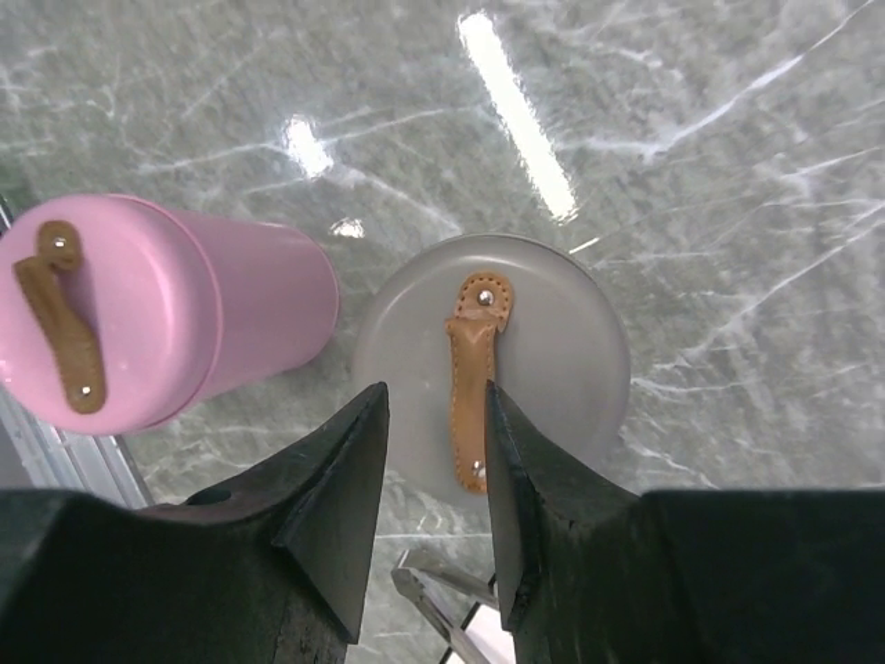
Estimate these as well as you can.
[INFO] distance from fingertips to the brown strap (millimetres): 42
